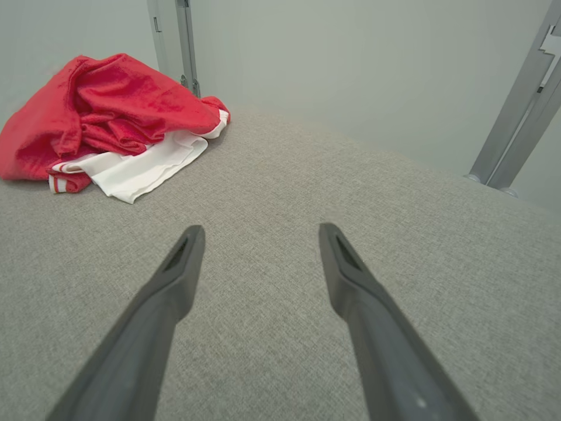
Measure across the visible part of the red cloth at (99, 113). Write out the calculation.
True span ≈ 10.6 cm
Opposite edges: (84, 56), (110, 151)
Apparent span = √((110 - 84)² + (151 - 56)²) = 98 px
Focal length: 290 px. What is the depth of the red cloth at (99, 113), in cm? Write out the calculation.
Distance from the camera = focal length × true span / apparent span = 290 × 10.6 / 98 = 31.4 cm
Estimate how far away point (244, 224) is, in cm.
23.7
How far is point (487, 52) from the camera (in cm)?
47.3
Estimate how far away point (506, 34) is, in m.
0.447
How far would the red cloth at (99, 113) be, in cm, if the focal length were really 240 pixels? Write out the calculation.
Distance from the camera = focal length × true span / apparent span = 240 × 10.6 / 98 = 26.0 cm
